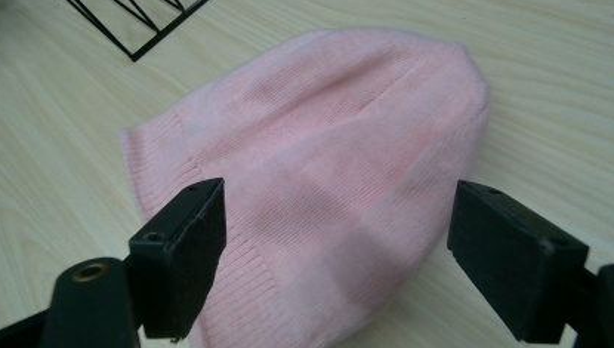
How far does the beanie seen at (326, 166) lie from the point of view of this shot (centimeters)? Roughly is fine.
17 cm.
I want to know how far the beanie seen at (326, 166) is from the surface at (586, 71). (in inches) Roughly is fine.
roughly 7 in
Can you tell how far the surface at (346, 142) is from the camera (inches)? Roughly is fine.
Somewhere near 7 in.
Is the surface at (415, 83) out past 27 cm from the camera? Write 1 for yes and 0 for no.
0
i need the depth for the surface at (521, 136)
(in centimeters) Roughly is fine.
Its depth is about 19 cm.
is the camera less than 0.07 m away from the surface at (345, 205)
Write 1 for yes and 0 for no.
0
